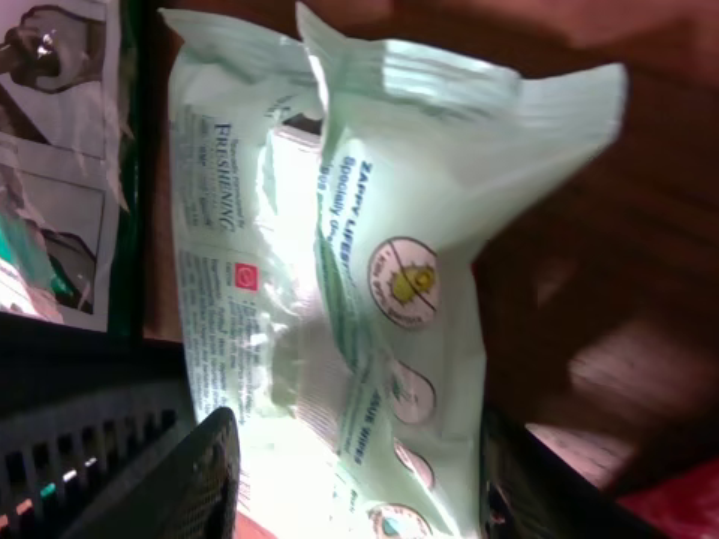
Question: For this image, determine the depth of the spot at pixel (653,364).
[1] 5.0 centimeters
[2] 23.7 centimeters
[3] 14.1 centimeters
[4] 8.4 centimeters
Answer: [4] 8.4 centimeters

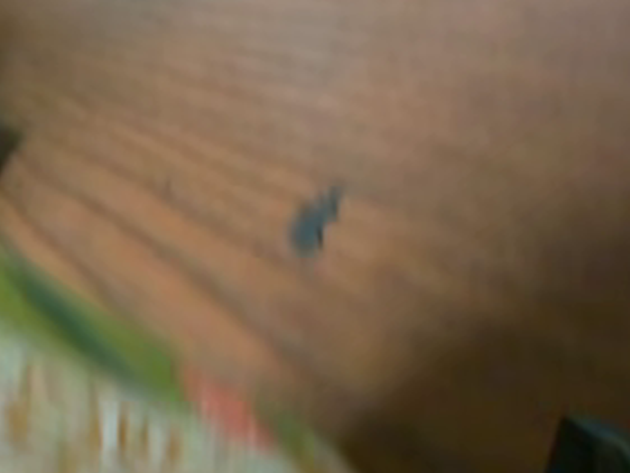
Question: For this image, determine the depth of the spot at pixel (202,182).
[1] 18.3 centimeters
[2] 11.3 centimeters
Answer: [1] 18.3 centimeters

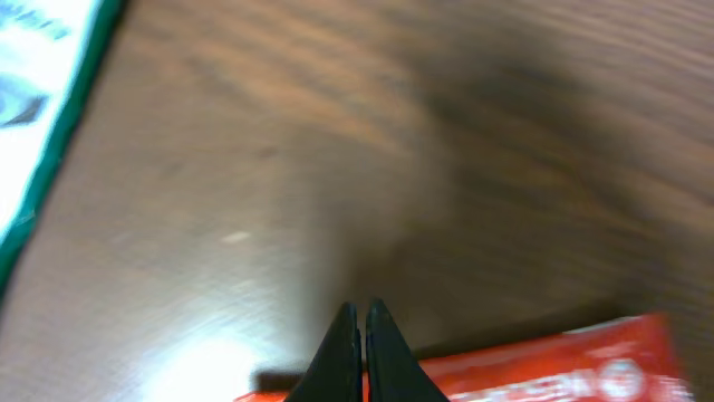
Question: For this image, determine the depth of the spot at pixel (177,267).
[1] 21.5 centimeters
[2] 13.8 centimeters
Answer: [2] 13.8 centimeters

